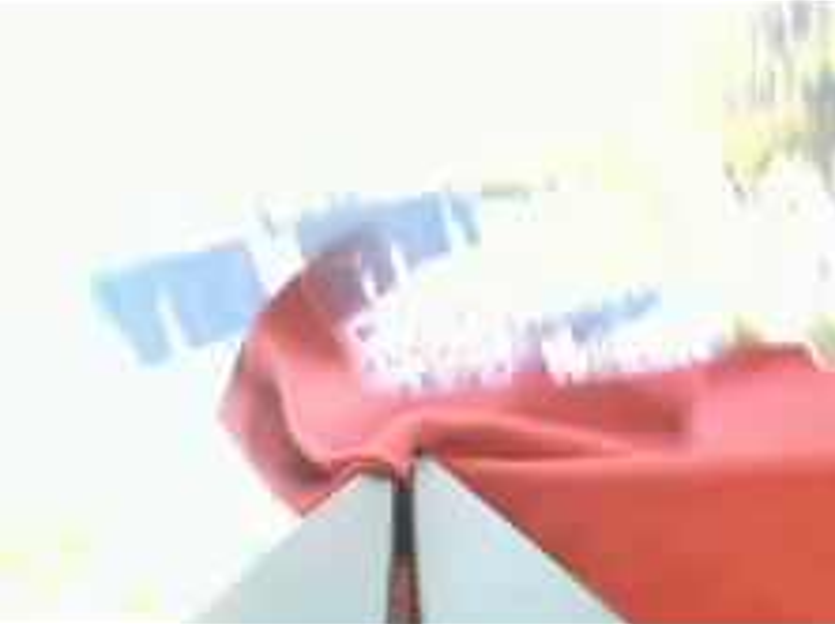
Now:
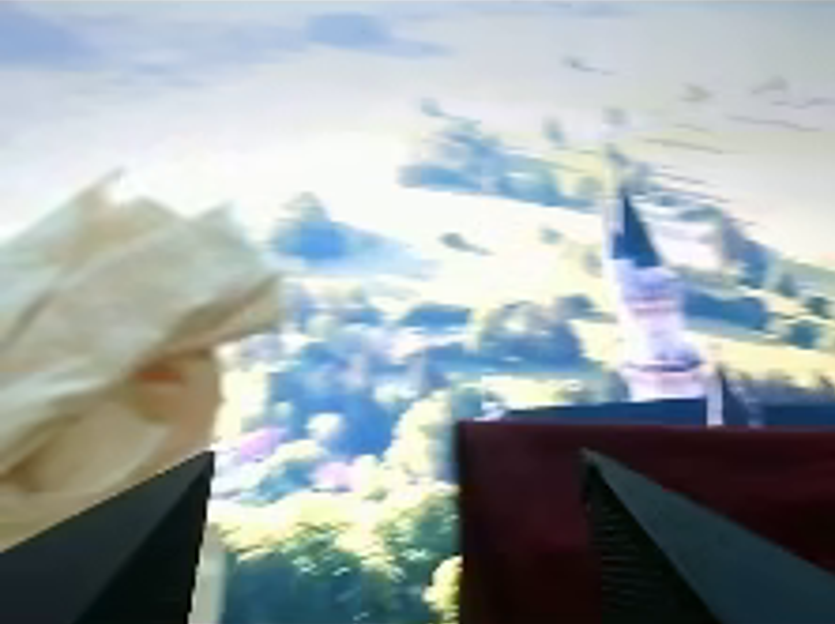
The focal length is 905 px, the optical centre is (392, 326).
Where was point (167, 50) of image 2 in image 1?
out of view
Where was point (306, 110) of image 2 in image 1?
out of view
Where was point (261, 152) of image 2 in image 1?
out of view
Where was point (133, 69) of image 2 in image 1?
out of view
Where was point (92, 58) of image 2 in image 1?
out of view
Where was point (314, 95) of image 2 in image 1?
out of view
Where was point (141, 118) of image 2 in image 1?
out of view
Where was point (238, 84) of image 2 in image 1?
out of view
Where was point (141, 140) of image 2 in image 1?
out of view
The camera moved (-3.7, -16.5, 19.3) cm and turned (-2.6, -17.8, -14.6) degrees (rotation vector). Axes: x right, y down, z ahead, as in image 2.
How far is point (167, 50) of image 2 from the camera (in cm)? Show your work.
In image 1: out of view, so can't triangulate
Estimated depth ≈ 56.9 cm
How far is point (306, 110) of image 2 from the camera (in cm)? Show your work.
In image 1: out of view, so can't triangulate
Estimated depth ≈ 53.2 cm
